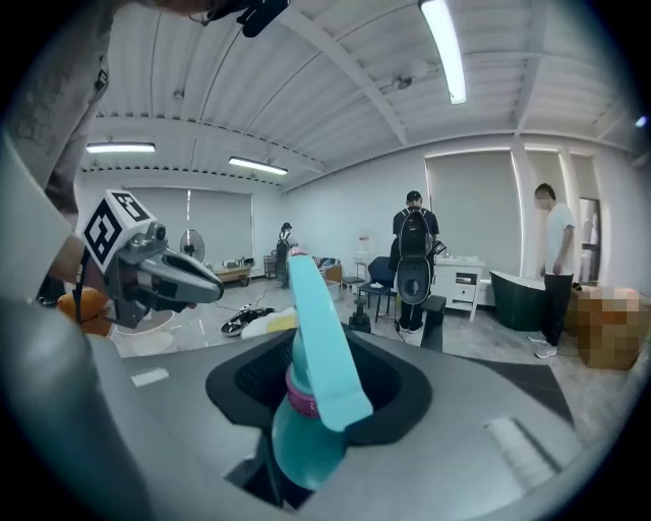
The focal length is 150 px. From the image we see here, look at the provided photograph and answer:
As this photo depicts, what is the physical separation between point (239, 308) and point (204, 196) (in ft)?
10.005

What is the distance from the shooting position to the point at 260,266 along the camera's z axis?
4336mm

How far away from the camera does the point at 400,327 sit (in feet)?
5.294

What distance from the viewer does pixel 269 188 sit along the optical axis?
425.0 centimetres

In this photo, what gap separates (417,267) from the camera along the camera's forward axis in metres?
1.343

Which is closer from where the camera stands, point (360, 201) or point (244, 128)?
point (244, 128)

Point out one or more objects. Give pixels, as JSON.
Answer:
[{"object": "bottle", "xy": [311, 417]}]

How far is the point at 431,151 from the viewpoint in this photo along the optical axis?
1987mm

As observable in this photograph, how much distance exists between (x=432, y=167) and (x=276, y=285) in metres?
4.046

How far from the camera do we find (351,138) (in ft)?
7.417

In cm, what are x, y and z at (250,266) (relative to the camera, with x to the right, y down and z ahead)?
(-203.2, 22.6, 397.6)

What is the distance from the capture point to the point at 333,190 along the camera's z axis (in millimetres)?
3342

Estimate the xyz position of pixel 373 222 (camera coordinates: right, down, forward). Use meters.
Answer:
(0.931, -0.677, 2.812)

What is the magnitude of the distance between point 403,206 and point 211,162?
392.7cm

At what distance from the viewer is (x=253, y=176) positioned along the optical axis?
3.593 metres

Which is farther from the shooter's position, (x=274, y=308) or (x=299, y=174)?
(x=299, y=174)

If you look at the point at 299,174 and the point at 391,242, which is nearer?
the point at 391,242

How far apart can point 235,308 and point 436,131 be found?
14.190 ft
